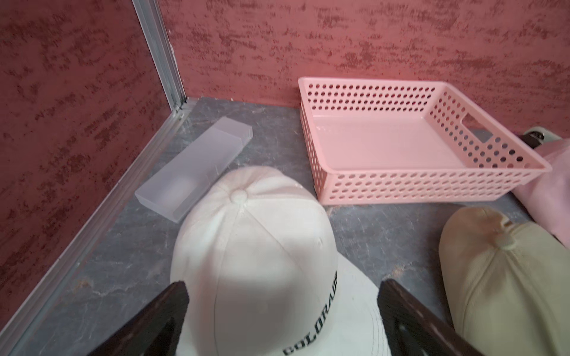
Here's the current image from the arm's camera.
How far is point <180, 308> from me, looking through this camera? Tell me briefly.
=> Approximately 9.1 centimetres.
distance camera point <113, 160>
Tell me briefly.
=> 36.5 centimetres from the camera.
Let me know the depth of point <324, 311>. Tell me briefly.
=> That's 16.8 centimetres.
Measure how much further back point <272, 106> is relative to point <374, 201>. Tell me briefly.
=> It's 17.4 centimetres deeper.
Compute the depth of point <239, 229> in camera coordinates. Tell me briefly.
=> The depth is 15.0 centimetres.
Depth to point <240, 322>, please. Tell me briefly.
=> 13.2 centimetres from the camera.
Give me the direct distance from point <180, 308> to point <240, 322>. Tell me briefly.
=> ~5.6 centimetres
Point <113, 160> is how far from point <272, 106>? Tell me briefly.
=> Looks like 33.7 centimetres.
